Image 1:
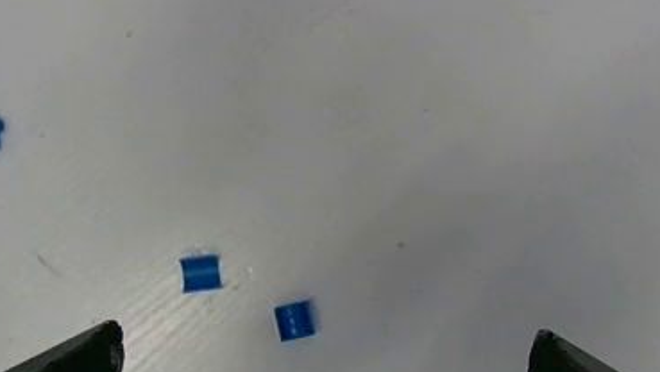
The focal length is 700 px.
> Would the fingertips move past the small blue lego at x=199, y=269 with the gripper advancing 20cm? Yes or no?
yes
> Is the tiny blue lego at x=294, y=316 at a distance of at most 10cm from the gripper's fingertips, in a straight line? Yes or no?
no
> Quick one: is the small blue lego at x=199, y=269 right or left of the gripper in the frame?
left
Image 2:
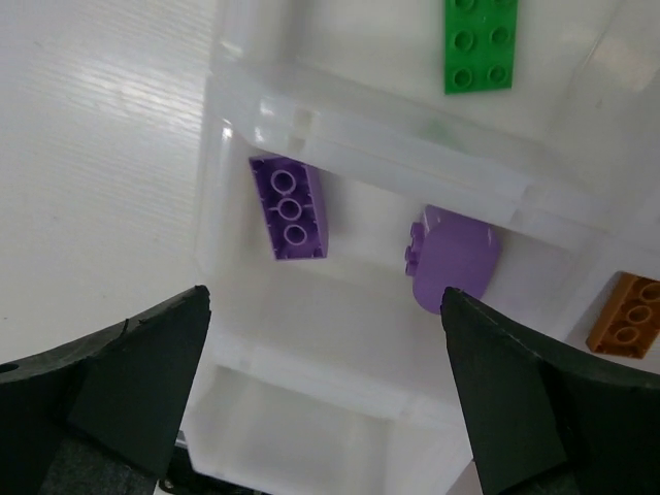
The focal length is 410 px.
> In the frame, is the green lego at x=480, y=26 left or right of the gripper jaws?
right
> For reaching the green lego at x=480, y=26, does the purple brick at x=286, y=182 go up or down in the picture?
up
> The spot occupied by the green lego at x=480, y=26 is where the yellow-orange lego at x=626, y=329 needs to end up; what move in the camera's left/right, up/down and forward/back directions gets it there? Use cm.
left 10.9cm, up 14.9cm and back 5.9cm
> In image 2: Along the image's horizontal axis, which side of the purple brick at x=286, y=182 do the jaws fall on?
right
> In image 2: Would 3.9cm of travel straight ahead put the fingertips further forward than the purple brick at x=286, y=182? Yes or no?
no
